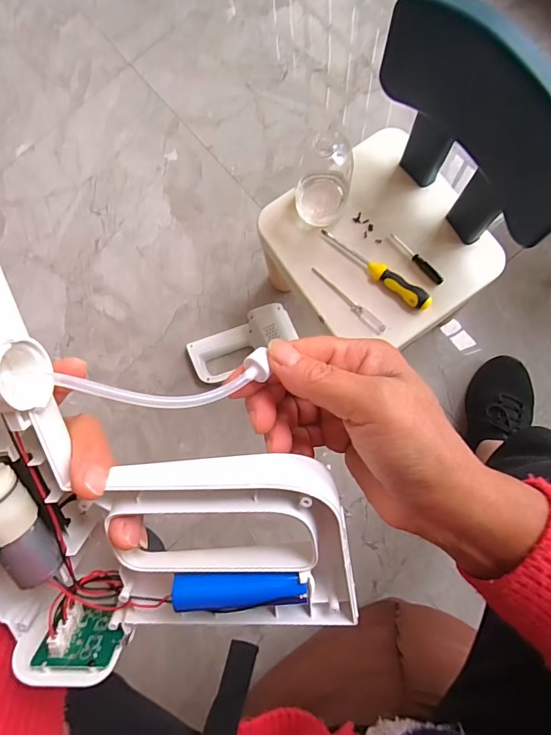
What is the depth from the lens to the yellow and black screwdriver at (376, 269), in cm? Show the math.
Edge pixels: (321, 233), (430, 306)
Physical size parallel to the image plane ≈ 16.1 cm
Apparent size = √((430 - 321)² + (306 - 233)²) = 131 px
Focal length ≈ 420 px
Distance = focal length · physical size / apparent size = 420 · 16.1 / 131 = 51.6 cm
